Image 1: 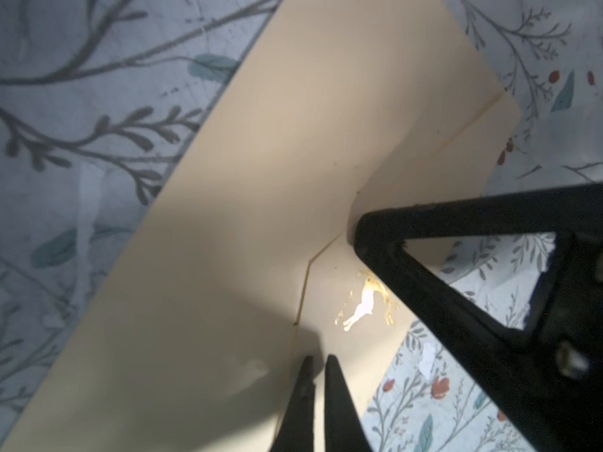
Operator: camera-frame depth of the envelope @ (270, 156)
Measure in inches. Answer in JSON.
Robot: {"result_in": 3}
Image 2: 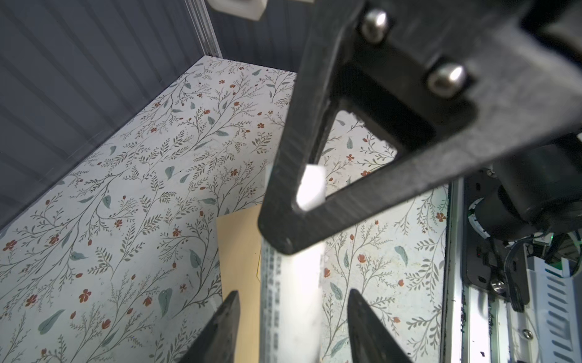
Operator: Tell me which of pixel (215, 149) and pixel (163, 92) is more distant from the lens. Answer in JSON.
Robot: {"result": "pixel (163, 92)"}
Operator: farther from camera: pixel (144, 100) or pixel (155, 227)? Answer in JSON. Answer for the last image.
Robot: {"result": "pixel (144, 100)"}
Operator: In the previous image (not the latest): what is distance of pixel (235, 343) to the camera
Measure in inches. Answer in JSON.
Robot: {"result_in": 4}
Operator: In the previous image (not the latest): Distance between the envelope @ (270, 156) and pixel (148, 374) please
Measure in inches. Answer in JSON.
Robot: {"result_in": 3}
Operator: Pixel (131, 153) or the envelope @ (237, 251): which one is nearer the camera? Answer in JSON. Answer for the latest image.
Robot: {"result": "envelope @ (237, 251)"}
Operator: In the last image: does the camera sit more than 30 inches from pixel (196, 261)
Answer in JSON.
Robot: {"result": false}
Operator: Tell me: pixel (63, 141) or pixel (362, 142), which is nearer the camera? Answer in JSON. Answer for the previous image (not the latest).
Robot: {"result": "pixel (63, 141)"}
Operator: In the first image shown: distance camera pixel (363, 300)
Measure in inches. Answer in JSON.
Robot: {"result_in": 4}
